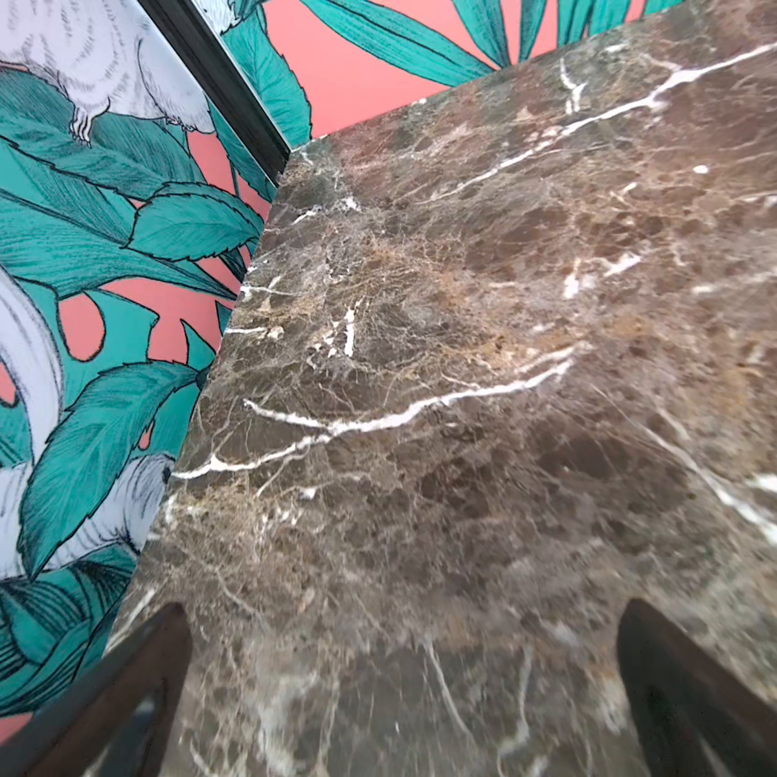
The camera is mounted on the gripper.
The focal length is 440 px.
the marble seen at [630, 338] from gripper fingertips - 0.19 m
